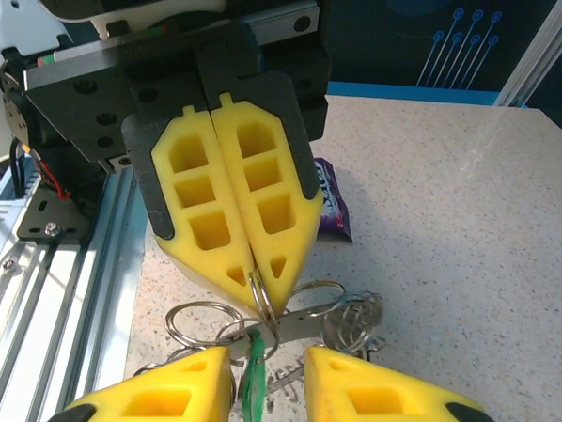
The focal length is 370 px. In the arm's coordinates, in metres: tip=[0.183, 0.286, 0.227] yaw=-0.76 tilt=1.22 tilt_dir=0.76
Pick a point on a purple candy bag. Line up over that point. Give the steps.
Purple candy bag: pixel (335, 213)
Spot straight below the gripper: (258, 395)
Gap right in the image ~ 0.103 m
Gap up in the image ~ 0.257 m
Image right, in the arm's axes = (cos(yaw), sin(yaw)) = (cos(-0.76), sin(-0.76)) = (0.725, -0.689)
Image up, in the arm's axes = (-sin(yaw), cos(yaw)) = (0.689, 0.725)
Move = gap right * image right + gap up * image up = 0.103 * (0.725, -0.689) + 0.257 * (0.689, 0.725) = (0.252, 0.115) m
Goal = tip + move = (0.183, 0.286) + (0.252, 0.115) = (0.435, 0.401) m
Distance to move = sqrt(0.252**2 + 0.115**2) = 0.277 m
Lined up before moving (within 0.02 m)? 0.277 >= 0.02, so no
